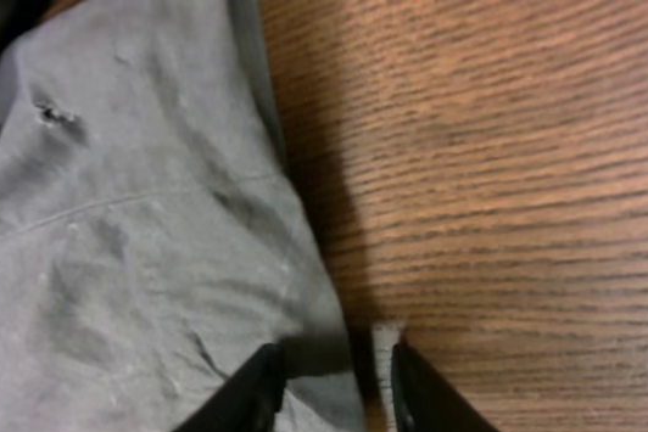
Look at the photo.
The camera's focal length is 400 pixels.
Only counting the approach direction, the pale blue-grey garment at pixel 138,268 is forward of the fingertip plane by 1.6 cm.
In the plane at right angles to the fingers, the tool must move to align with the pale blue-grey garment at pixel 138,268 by 5.2 cm to the left and 1.6 cm up.
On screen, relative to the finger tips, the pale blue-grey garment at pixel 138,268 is higher.
